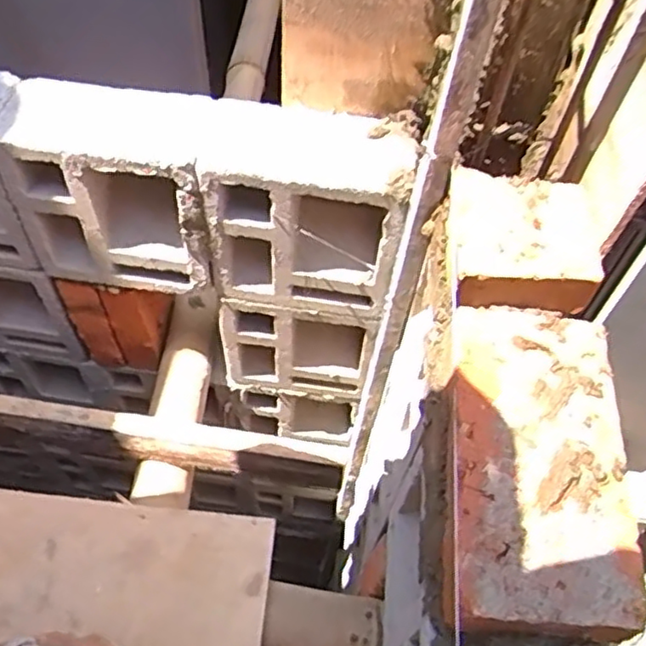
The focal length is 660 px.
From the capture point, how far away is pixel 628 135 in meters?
0.465

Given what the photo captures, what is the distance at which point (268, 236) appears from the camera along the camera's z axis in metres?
0.673

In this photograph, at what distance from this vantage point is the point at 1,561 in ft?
2.120

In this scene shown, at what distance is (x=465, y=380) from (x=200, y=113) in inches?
16.31

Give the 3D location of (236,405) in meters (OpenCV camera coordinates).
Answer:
(-0.128, 0.122, 0.978)

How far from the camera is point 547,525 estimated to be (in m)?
0.359

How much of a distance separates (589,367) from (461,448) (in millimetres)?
103

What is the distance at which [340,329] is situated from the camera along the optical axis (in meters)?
0.794

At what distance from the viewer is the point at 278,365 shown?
0.872 meters

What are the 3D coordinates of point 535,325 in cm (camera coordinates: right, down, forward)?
(14.0, 0.2, 43.5)

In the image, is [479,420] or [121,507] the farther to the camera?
[121,507]

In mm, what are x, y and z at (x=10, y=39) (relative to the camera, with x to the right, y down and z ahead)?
(-872, -792, 1841)

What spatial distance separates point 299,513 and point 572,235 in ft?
3.312

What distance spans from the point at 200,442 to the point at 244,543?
14.4 cm

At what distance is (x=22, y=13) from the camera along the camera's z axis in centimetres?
179.5

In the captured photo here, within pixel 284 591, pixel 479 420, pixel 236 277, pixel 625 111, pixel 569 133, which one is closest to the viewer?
pixel 479 420

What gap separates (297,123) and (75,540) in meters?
0.472

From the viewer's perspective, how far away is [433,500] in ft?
1.431

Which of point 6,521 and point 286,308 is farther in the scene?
point 286,308

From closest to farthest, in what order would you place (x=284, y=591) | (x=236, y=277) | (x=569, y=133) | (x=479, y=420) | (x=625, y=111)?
1. (x=479, y=420)
2. (x=625, y=111)
3. (x=569, y=133)
4. (x=284, y=591)
5. (x=236, y=277)

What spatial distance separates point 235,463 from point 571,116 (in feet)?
1.640

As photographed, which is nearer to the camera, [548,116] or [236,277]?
[548,116]

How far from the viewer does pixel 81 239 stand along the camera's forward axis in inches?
28.19
